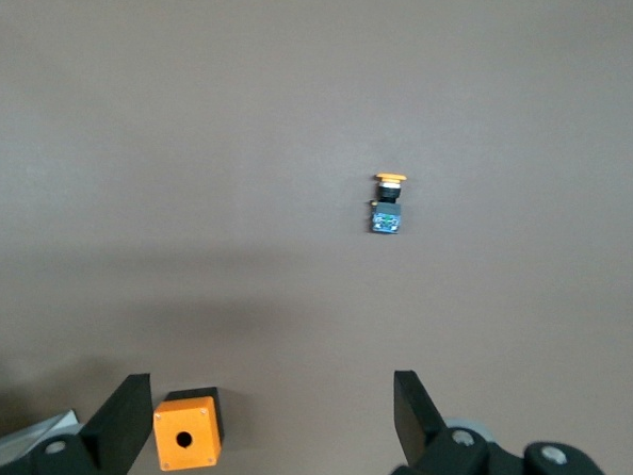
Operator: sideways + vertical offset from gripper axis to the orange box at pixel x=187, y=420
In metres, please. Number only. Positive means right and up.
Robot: -0.130, -0.225
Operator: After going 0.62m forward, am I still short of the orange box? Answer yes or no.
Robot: No.
